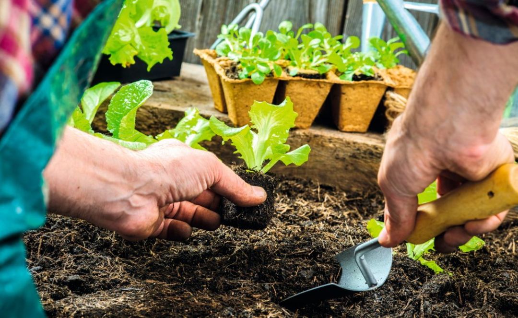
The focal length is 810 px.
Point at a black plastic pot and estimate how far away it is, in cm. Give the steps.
Pixel: (142, 66)
Endpoints: (92, 82), (194, 36)
Span in pixels = √((194 − 92)² + (82 − 36)²) = 112 px
Actual span ≈ 16.3 cm
Distance from the camera = focal length × actual span / span in pixels = 810 × 16.3 / 112 = 117.9 cm
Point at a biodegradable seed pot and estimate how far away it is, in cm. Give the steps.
Pixel: (243, 92)
Endpoints: (215, 67), (271, 102)
Span in pixels = √((271 − 215)² + (102 − 67)²) = 66 px
Actual span ≈ 8.4 cm
Distance from the camera = focal length × actual span / span in pixels = 810 × 8.4 / 66 = 103.1 cm
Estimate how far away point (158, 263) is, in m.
0.830
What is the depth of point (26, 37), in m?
0.582
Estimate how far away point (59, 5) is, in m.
0.590
